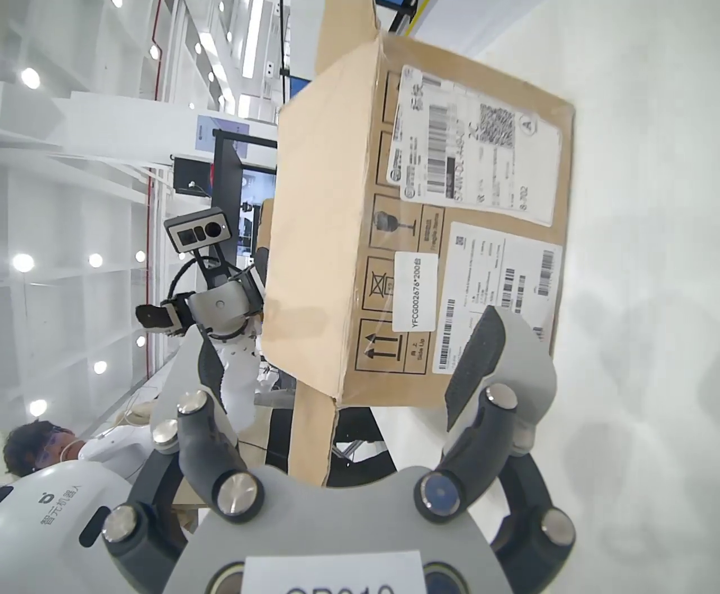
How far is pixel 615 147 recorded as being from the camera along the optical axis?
0.16 meters

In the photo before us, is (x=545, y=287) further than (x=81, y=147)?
No

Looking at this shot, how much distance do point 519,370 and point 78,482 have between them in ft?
2.15

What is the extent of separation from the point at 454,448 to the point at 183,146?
4.58 m

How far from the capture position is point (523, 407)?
0.253 feet

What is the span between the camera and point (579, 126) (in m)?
0.19

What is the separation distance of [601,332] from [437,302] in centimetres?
10.5

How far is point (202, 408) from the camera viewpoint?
0.251 ft

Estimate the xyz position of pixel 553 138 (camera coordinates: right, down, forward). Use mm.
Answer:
(147, -120, 192)

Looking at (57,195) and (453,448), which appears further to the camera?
(57,195)

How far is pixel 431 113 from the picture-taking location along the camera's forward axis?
17.4 cm

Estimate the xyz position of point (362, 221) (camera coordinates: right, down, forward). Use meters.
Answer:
(0.005, -0.049, 0.178)

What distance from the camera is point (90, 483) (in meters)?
0.42

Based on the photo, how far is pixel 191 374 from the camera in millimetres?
91

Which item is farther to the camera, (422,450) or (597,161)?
(422,450)

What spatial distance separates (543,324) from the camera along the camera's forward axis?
21.1cm

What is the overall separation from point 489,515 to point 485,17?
1.94m
